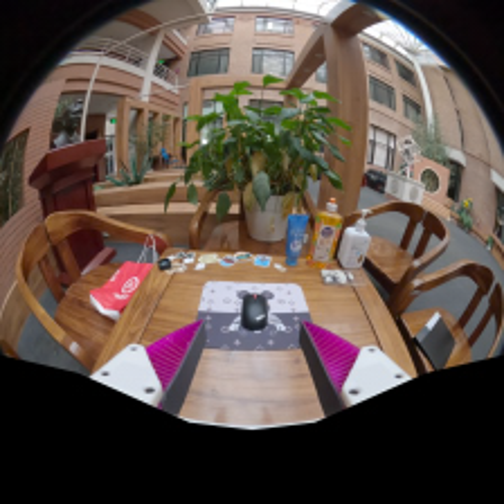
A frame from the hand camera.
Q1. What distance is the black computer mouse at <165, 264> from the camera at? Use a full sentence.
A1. The black computer mouse at <165, 264> sits 21.3 inches from the camera.

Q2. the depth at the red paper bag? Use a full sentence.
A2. The depth at the red paper bag is 21.9 inches.

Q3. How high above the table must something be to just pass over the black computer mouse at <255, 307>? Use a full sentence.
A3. The top of the black computer mouse at <255, 307> is 1.2 inches above the table.

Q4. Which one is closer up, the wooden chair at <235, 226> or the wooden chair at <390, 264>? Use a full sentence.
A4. In the comparison between the wooden chair at <235, 226> and the wooden chair at <390, 264>, the closer to the camera is the wooden chair at <390, 264>.

